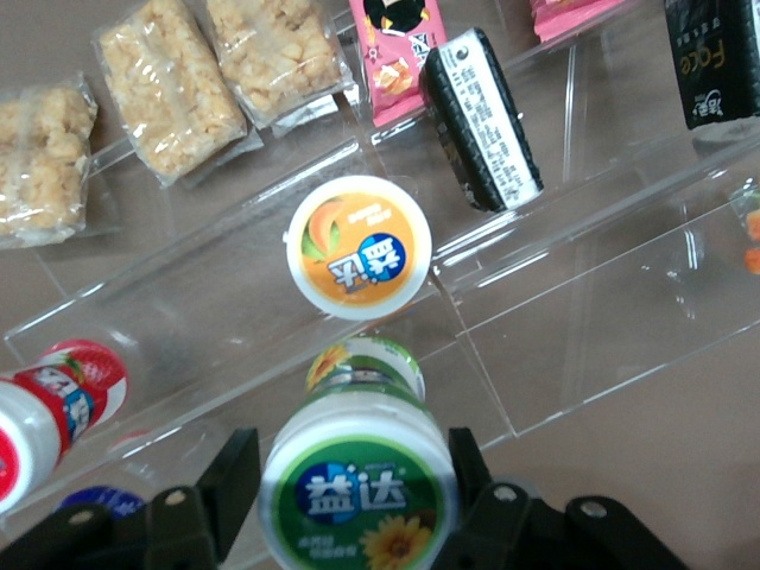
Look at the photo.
farther item, the orange-capped bottle vs the green gum: orange-capped bottle
range the green gum at (358,492) to the orange-capped bottle at (359,248) (millimeters): 85
width of the orange-capped bottle in scene (millimeters): 55
